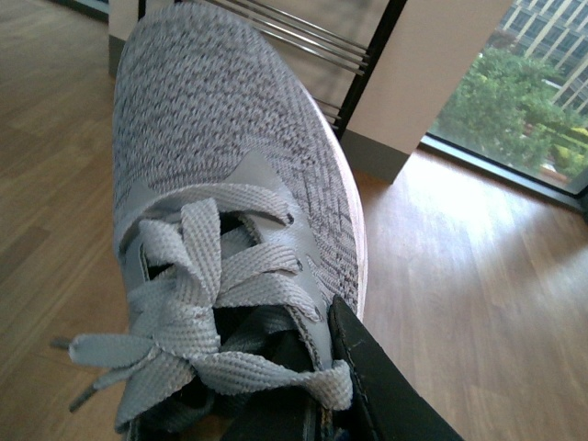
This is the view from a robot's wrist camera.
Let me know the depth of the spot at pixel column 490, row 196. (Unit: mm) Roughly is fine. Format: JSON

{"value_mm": 1491}

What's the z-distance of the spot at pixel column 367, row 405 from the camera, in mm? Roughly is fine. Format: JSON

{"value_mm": 62}

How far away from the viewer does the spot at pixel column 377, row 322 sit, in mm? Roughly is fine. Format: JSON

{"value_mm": 789}

